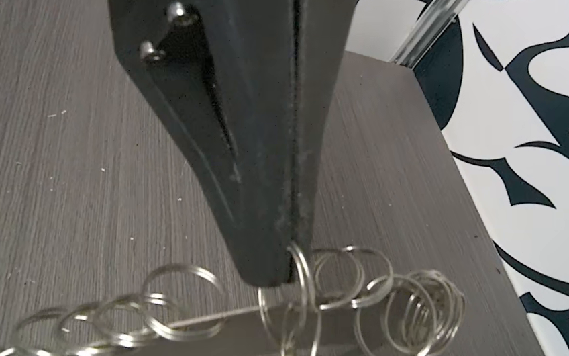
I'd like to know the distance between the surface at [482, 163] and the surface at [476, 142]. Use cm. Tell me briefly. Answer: Measured in 3D, the distance from the surface at [482, 163] to the surface at [476, 142] is 3.3 cm.
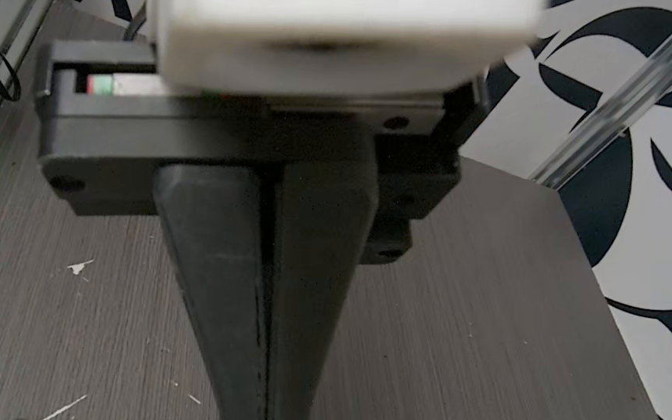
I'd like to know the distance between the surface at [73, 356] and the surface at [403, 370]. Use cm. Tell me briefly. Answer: Measured in 3D, the distance from the surface at [73, 356] to the surface at [403, 370] is 27.8 cm.
